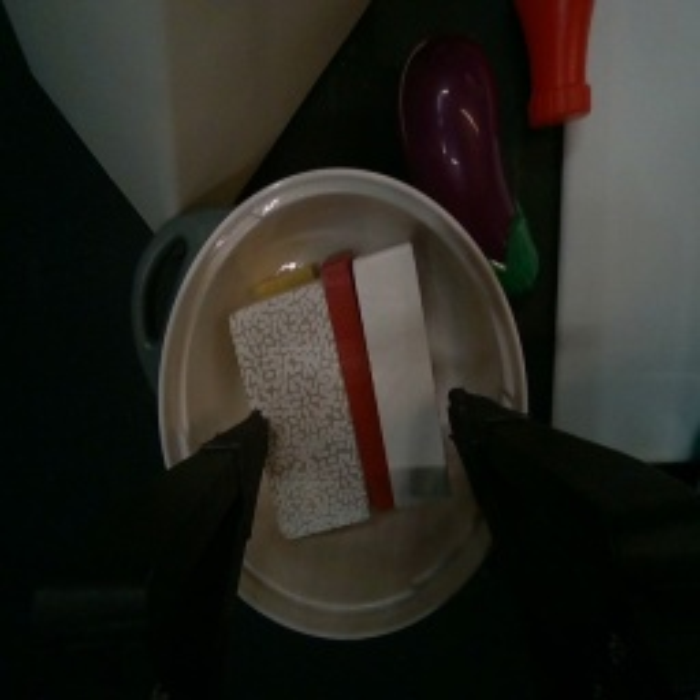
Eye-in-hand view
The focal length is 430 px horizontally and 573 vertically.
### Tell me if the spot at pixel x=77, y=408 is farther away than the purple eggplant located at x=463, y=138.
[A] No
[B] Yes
B

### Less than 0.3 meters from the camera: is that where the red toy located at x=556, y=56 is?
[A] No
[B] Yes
B

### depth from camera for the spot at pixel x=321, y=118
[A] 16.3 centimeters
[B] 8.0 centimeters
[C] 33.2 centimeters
A

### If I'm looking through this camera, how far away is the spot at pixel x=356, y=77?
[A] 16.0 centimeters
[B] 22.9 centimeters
A

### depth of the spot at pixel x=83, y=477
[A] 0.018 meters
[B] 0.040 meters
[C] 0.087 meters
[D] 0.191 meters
D

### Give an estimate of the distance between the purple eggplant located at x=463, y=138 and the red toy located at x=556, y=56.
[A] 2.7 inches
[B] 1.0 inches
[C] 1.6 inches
C

